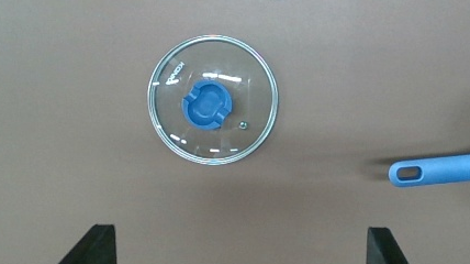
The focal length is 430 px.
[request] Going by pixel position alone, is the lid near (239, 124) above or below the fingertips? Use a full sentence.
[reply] In the image, the lid near (239, 124) is above the fingertips.
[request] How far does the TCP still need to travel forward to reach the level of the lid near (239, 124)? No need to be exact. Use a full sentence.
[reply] Ignoring sideways offset, the lid near (239, 124) is ahead of the fingertips along the gripper's axis by 16 in.
